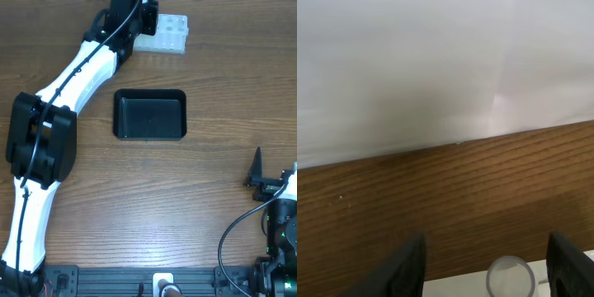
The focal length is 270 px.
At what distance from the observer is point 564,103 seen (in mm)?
255

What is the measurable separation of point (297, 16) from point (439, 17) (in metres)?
0.077

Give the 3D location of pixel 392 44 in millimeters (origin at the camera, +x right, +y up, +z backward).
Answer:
(-33, 67, -179)

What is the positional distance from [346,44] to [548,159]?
7.96 inches

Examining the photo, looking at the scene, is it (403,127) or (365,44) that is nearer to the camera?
(365,44)

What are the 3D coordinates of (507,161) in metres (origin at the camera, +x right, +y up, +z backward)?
(0.062, -0.013, -0.264)

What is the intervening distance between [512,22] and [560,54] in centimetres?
5.6

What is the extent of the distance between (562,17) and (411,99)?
5.04 inches

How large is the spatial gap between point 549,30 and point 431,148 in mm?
154

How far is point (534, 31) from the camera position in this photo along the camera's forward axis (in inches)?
7.20

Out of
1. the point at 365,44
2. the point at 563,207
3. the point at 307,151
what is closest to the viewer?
the point at 365,44

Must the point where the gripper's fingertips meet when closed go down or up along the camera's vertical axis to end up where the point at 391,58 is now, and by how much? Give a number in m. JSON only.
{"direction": "up", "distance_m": 0.097}

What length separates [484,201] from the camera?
0.792 ft

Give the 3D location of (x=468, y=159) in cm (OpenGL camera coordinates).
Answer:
(2.4, -1.1, -26.7)

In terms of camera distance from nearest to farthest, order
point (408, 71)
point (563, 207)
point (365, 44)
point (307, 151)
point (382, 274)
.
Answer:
1. point (382, 274)
2. point (365, 44)
3. point (408, 71)
4. point (563, 207)
5. point (307, 151)

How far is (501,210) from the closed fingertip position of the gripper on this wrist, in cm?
14.7

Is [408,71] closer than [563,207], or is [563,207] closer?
[408,71]

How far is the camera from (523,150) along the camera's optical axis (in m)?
0.270

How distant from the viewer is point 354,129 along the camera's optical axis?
24.2 cm

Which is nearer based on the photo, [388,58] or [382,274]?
[382,274]

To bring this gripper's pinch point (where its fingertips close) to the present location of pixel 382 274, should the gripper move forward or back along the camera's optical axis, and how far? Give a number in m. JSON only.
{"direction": "back", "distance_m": 0.025}

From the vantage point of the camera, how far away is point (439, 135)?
0.266m

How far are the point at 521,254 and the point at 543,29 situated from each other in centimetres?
17.6

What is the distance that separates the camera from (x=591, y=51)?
0.205m

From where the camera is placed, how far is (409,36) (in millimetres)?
175

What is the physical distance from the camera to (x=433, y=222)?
23.5 centimetres

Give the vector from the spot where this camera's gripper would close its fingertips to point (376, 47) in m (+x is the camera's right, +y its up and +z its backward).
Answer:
(-0.058, 0.101, -0.083)
